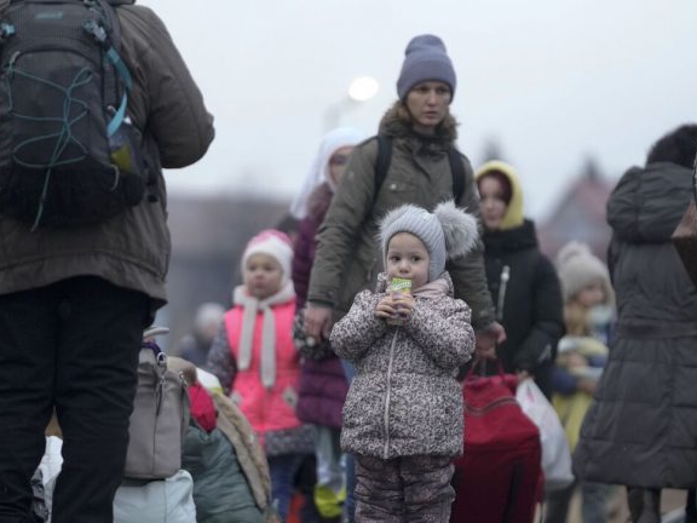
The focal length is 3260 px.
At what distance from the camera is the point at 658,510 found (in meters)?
16.2

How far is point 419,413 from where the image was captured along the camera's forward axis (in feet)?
39.6

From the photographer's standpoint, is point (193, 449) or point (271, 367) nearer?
point (193, 449)

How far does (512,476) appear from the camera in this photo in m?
13.9

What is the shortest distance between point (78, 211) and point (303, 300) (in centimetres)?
721

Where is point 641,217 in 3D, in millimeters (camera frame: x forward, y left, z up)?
(16008, -1441, 217)

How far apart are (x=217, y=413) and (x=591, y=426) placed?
10.3ft

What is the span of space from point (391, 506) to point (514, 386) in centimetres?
208

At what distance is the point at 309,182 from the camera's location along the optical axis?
18.6 meters

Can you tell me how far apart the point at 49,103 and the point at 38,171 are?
21 cm

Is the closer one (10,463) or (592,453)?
(10,463)

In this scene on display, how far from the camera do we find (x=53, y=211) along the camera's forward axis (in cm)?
976

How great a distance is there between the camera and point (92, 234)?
10.1 metres

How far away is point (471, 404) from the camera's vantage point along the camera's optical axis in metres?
14.0

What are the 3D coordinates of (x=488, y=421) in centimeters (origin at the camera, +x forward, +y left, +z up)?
(1387, -59, -68)

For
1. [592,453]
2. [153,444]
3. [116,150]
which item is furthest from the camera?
[592,453]

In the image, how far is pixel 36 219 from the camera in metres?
9.77

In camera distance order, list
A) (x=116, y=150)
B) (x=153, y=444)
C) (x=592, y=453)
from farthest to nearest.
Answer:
(x=592, y=453) → (x=153, y=444) → (x=116, y=150)

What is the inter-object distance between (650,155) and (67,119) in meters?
7.35

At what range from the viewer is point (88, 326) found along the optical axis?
10.1 meters

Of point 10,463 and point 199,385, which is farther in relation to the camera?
point 199,385

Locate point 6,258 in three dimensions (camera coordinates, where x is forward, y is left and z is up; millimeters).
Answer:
(10013, 1047, 9)

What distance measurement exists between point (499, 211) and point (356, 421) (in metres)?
5.64
